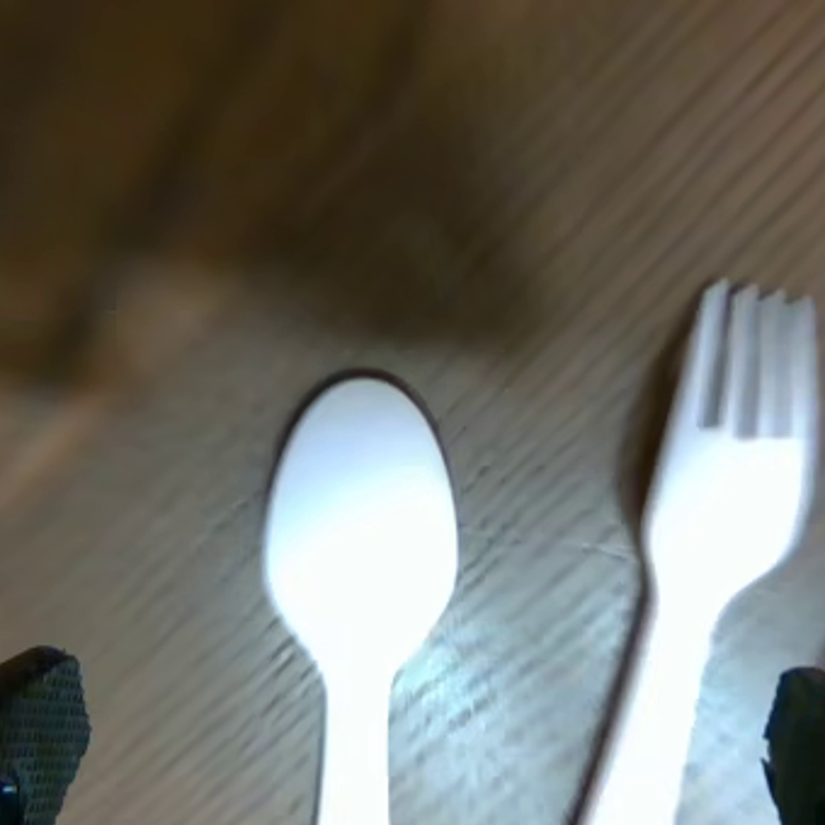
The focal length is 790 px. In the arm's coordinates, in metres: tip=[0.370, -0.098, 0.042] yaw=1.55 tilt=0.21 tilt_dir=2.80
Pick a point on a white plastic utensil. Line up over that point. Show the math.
White plastic utensil: at (360, 513)
Spot straight below the gripper: (401, 565)
Gap right in the image ≈ -0.007 m
Gap up in the image ≈ 0.010 m
Image right, in the arm's axes = (cos(yaw), sin(yaw)) = (cos(1.55), sin(1.55)) = (0.021, 1.000)
Image up, in the arm's axes = (-sin(yaw), cos(yaw)) = (-1.000, 0.021)
Move = gap right × image right + gap up × image up = -0.007 × (0.021, 1.000) + 0.010 × (-1.000, 0.021) = (-0.010, -0.007) m
New position = tip + move = (0.370, -0.098) + (-0.010, -0.007) = (0.360, -0.105) m
Distance to move = √((-0.010)² + (-0.007)²) = 0.012 m
Lined up to begin with (within 0.02 m)? 0.012 < 0.02, so yes
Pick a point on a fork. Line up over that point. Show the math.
Fork: at (731, 488)
Spot straight below the gripper: (401, 565)
Gap right in the image ≈ 0.056 m
Gap up in the image ≈ 0.016 m
Image right, in the arm's axes = (cos(yaw), sin(yaw)) = (cos(1.55), sin(1.55)) = (0.021, 1.000)
Image up, in the arm's axes = (-sin(yaw), cos(yaw)) = (-1.000, 0.021)
Move = gap right × image right + gap up × image up = 0.056 × (0.021, 1.000) + 0.016 × (-1.000, 0.021) = (-0.015, 0.056) m
New position = tip + move = (0.370, -0.098) + (-0.015, 0.056) = (0.355, -0.042) m
Distance to move = √((-0.015)² + 0.056²) = 0.058 m
Lined up to begin with (within 0.02 m)? 0.058 ≥ 0.02, so no
